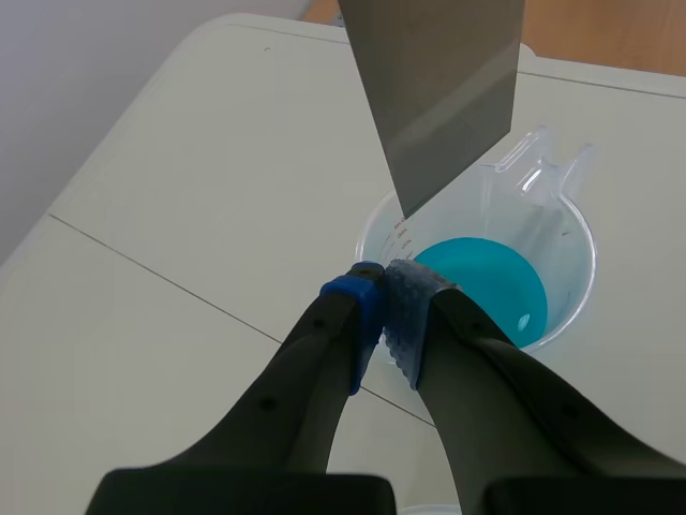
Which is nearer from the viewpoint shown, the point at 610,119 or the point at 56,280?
the point at 610,119

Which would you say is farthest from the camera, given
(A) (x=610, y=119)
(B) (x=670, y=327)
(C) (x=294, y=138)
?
(C) (x=294, y=138)

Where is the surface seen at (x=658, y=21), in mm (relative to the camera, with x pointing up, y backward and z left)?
(336, -575, -430)

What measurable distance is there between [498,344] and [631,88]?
29.0 cm

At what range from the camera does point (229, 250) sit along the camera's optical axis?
12.51 inches

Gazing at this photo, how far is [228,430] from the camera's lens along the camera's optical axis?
0.064 metres

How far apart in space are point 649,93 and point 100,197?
1.446 feet

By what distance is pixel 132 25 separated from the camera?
20.83 inches

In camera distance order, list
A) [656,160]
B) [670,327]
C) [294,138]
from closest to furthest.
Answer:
[670,327], [656,160], [294,138]

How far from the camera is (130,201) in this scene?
369mm

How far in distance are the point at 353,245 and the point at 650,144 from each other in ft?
0.654

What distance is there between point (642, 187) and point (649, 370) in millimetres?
112

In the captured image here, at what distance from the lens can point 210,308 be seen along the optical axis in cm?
30.1

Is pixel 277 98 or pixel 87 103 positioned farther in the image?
pixel 87 103

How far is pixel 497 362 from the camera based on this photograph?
0.078m

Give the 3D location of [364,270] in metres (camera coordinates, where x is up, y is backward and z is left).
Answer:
(-0.002, -0.125, -0.006)

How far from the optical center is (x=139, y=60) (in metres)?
0.552

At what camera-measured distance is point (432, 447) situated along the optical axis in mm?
227

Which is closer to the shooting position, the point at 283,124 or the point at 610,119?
the point at 610,119

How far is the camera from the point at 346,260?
288 millimetres

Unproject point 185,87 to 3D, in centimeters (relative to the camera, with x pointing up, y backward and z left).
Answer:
(17.7, -41.5, 15.9)

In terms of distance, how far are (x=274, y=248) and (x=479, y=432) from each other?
0.243 meters

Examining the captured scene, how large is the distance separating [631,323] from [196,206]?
0.312m
